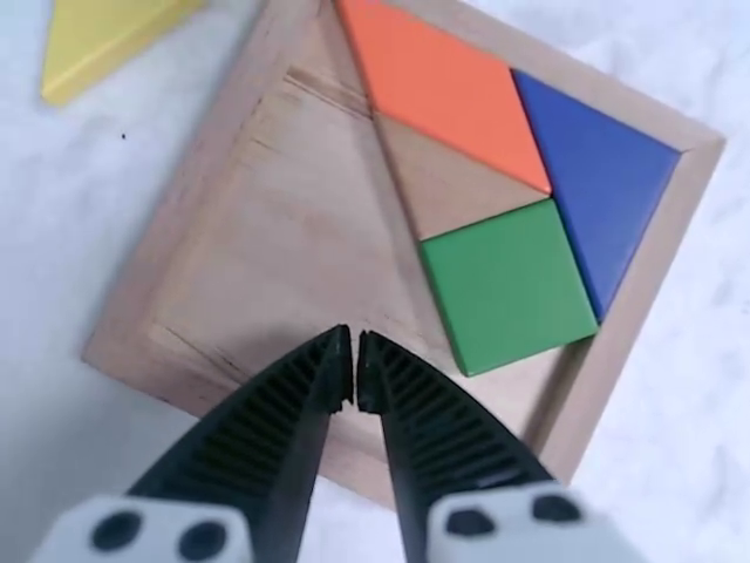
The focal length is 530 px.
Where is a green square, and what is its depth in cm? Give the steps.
Pixel: (510, 283)
Edges: (485, 219), (531, 354)
Apparent size = √((531 − 485)² + (354 − 219)²) = 143 px
Real size ≈ 3.5 cm
Depth = focal length × real size / apparent size = 530 × 3.5 / 143 = 13.0 cm
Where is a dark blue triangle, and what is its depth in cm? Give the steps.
Pixel: (598, 189)
Edges: (555, 197), (680, 155)
Apparent size = √((680 − 555)² + (197 − 155)²) = 132 px
Real size ≈ 3.4 cm
Depth = focal length × real size / apparent size = 530 × 3.4 / 132 = 13.7 cm
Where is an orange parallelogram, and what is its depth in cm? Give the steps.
Pixel: (445, 88)
Edges: (426, 134), (470, 46)
Apparent size = √((470 − 426)² + (134 − 46)²) = 98 px
Real size ≈ 2.5 cm
Depth = focal length × real size / apparent size = 530 × 2.5 / 98 = 13.5 cm
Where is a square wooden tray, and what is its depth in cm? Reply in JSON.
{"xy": [162, 251], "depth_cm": 13.5}
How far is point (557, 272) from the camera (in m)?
0.13
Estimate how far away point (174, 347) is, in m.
0.14
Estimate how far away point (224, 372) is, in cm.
13.6
